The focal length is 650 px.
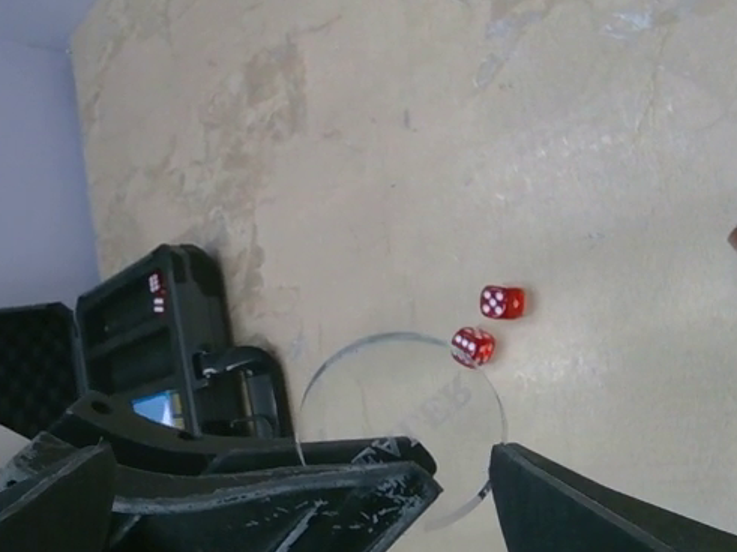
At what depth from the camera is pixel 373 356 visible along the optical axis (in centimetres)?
44.3

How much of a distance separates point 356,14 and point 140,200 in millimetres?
330

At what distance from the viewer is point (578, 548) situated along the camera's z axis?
0.102m

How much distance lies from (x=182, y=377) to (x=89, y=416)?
1.015 ft

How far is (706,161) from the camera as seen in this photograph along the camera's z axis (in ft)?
0.997

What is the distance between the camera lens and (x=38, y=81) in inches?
30.67

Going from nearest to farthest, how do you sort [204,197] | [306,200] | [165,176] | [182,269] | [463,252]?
[463,252] → [306,200] → [182,269] → [204,197] → [165,176]

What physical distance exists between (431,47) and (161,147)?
332 mm

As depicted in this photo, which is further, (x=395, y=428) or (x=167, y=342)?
(x=167, y=342)

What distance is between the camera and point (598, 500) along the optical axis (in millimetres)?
103

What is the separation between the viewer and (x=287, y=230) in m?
0.502

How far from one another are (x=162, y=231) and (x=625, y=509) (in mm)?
595

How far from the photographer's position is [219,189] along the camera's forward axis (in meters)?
0.565

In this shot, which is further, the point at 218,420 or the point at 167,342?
the point at 167,342

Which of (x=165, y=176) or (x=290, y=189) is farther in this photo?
(x=165, y=176)

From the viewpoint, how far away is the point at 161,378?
539 mm

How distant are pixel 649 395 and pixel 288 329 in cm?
26.9

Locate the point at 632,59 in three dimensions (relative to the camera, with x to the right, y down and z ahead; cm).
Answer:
(12.6, -10.4, 32.6)

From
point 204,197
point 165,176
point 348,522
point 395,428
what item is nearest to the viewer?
point 348,522

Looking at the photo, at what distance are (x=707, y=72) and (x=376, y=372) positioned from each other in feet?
0.834

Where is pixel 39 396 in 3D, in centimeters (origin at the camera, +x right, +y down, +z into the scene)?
(-33.4, 12.2, 63.0)

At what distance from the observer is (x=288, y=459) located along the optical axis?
0.208 meters

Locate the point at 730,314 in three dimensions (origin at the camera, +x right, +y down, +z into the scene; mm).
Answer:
(158, 17, 298)
